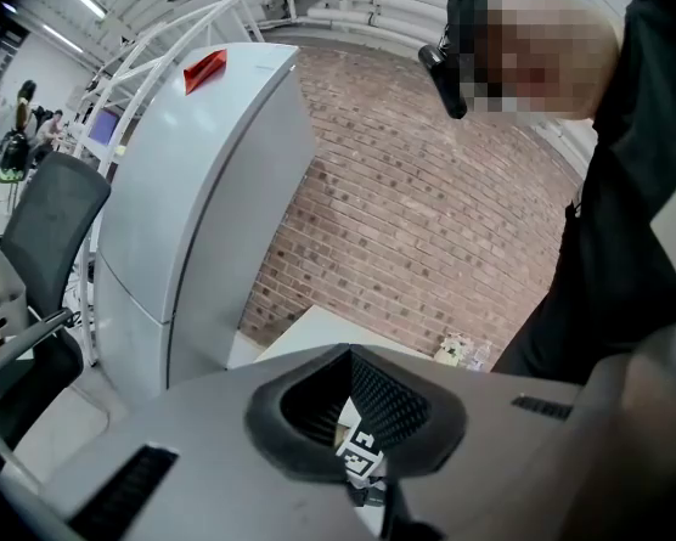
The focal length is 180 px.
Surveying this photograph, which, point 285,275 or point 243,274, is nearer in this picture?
point 243,274

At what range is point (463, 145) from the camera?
803mm

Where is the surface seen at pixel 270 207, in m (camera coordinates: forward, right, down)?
(0.719, -0.284, -0.261)

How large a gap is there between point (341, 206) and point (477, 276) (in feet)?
2.782

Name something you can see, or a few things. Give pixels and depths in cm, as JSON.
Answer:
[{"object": "tall white cabinet", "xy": [204, 195], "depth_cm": 37.4}]

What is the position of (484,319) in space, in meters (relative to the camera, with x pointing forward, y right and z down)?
(0.880, 0.848, 0.299)

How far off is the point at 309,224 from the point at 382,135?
0.649 metres

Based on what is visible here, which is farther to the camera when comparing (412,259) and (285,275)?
(285,275)

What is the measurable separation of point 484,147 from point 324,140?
98.7 centimetres

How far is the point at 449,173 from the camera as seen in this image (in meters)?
0.832

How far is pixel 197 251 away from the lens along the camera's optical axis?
450mm

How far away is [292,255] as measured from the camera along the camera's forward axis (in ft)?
3.159

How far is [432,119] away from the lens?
808mm

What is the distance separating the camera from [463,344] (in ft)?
2.613

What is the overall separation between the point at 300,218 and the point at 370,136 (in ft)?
1.972

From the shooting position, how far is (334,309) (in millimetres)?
964

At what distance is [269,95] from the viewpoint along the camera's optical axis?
1.163ft
